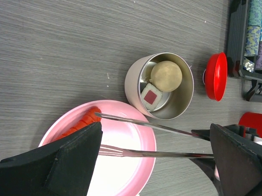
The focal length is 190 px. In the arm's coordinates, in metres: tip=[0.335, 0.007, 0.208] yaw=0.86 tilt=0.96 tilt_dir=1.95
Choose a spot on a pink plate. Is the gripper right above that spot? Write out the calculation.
Pink plate: pixel (118, 179)
Where the gripper would land: (97, 109)
Error right in the image ~ 0.043 m
Error up in the image ~ -0.134 m
Image right, in the arm's axes = (cos(yaw), sin(yaw)) = (cos(0.86), sin(0.86)) = (0.652, 0.758)
Image up, in the arm's axes = (-sin(yaw), cos(yaw)) = (-0.758, 0.652)
Move = error right * image right + error up * image up = 0.043 * (0.652, 0.758) + (-0.134) * (-0.758, 0.652) = (0.130, -0.055) m
Target = tip + move = (0.335, 0.007) + (0.130, -0.055) = (0.465, -0.048) m
Length of the move = sqrt(0.130**2 + (-0.055)**2) = 0.141 m
Lined up (within 0.02 m)? 0.141 >= 0.02, so no
